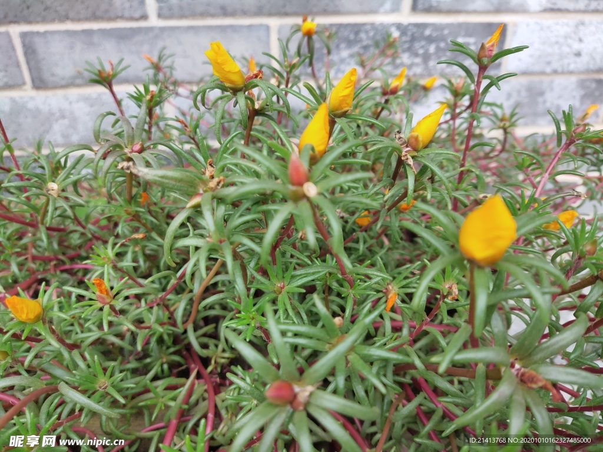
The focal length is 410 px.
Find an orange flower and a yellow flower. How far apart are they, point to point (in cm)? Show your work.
Orange flower: at (25, 309), depth ≈ 18.3 cm
Yellow flower: at (487, 232), depth ≈ 13.0 cm
Difference across the image ≈ 18.4 cm
Depth difference = 18.3 − 13.0 = 5.3 cm
Distance = √(difference across the image² + depth difference²) = √(18.4² + 5.3²) = 19.1 cm
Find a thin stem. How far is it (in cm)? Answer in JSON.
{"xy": [469, 129], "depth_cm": 23.0}
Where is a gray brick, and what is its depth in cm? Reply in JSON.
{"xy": [131, 47], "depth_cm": 39.4}
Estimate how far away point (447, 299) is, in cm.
18.9
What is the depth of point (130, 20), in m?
0.38
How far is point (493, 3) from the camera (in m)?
0.41
